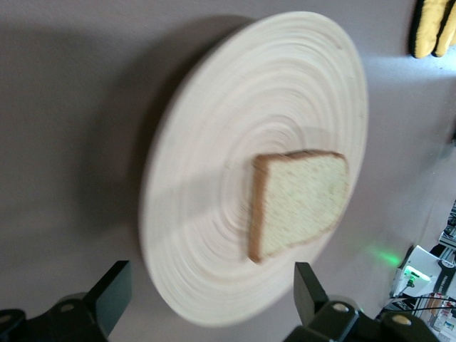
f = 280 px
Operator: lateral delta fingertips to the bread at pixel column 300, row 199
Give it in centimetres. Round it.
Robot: 9 cm right
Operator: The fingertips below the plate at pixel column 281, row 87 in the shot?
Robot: Yes
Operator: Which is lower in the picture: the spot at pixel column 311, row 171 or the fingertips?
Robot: The fingertips
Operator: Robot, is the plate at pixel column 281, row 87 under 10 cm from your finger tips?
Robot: No
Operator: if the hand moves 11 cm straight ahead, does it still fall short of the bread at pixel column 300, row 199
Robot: Yes
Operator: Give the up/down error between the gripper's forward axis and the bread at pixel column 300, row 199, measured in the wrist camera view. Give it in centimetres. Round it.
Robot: 2 cm up
